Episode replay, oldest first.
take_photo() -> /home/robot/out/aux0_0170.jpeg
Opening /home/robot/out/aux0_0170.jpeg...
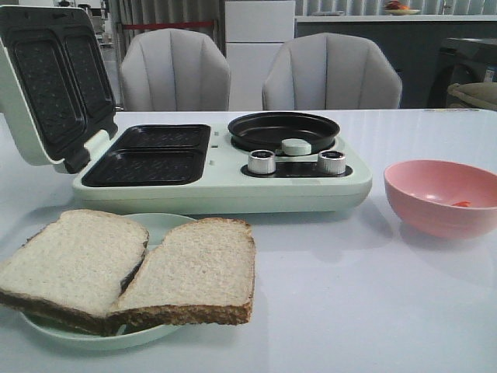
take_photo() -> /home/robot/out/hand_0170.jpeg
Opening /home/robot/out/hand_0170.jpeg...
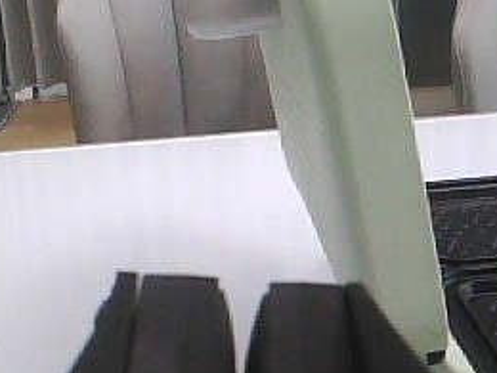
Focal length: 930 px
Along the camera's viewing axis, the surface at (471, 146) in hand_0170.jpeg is 843mm out.
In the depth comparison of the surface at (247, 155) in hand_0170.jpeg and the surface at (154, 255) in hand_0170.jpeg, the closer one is the surface at (154, 255) in hand_0170.jpeg.
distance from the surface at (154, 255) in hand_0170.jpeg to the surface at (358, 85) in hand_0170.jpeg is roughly 378mm
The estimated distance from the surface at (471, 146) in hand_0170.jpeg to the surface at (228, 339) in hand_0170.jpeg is 767mm.
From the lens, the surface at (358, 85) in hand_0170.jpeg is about 313mm away.
